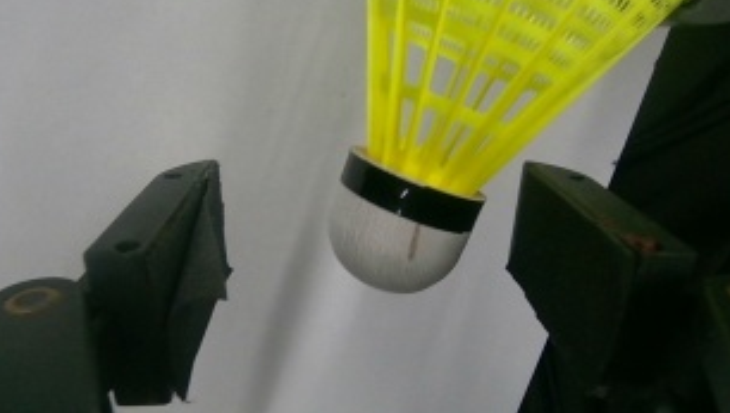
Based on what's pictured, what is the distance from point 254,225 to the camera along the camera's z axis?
0.579 ft

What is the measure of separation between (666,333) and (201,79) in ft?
0.479

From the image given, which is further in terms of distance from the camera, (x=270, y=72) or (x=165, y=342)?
(x=270, y=72)

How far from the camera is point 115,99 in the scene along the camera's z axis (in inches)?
6.29

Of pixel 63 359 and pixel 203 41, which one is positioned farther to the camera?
pixel 203 41

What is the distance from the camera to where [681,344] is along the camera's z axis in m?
0.072

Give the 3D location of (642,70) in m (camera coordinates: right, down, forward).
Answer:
(0.129, -0.063, 0.247)

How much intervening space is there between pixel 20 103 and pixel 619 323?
0.547 feet

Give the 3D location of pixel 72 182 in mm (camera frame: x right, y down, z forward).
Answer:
(-91, -7, 157)

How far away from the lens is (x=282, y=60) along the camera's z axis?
17.6 cm

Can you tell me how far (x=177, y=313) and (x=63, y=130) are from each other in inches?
4.02

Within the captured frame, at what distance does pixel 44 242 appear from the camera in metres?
0.154

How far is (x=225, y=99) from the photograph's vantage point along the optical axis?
6.70 inches

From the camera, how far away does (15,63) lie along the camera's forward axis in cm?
15.1

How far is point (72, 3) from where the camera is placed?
6.03 inches

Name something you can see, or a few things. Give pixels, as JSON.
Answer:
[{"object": "shuttlecock", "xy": [401, 232]}]

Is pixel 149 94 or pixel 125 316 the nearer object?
pixel 125 316

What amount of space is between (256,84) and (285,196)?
0.039 metres
